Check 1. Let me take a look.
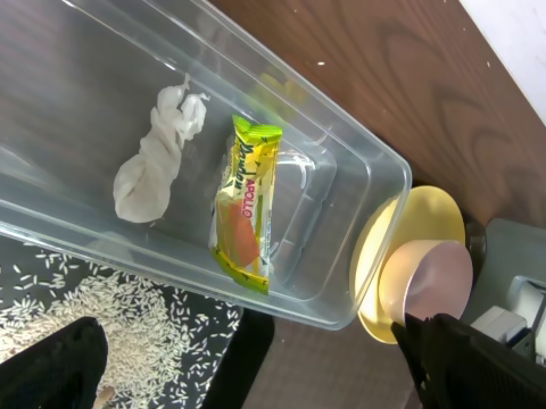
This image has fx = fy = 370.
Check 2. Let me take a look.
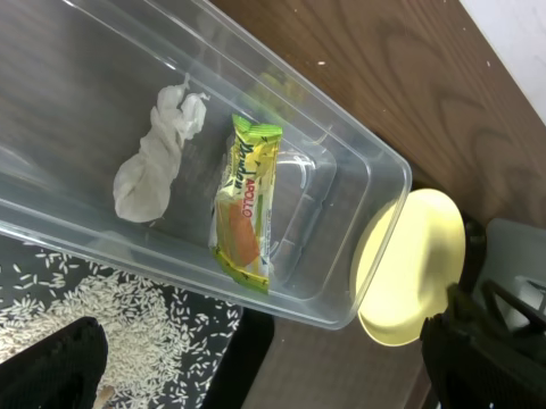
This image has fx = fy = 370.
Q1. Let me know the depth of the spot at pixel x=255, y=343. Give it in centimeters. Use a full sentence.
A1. The depth of the spot at pixel x=255, y=343 is 34.6 cm.

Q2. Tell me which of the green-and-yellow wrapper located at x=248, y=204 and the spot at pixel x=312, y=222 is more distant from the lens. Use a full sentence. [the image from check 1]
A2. Of the green-and-yellow wrapper located at x=248, y=204 and the spot at pixel x=312, y=222, the one with the larger depth is the spot at pixel x=312, y=222.

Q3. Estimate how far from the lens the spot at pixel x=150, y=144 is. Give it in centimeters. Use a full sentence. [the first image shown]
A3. Measured from the camera, the spot at pixel x=150, y=144 is 24.5 cm away.

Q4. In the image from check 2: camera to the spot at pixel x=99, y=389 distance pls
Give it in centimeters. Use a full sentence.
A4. The estimated depth of the spot at pixel x=99, y=389 from the camera is 27.7 cm.

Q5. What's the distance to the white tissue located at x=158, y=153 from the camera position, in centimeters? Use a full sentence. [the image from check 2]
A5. Relative to the camera, the white tissue located at x=158, y=153 sits at a depth of 24.6 cm.

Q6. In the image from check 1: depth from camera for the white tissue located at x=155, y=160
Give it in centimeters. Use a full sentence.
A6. Seen from the camera, the white tissue located at x=155, y=160 lies at a depth of 24.5 cm.

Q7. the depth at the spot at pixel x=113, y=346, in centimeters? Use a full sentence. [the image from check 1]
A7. The distance from the camera to the spot at pixel x=113, y=346 is 27.8 cm.

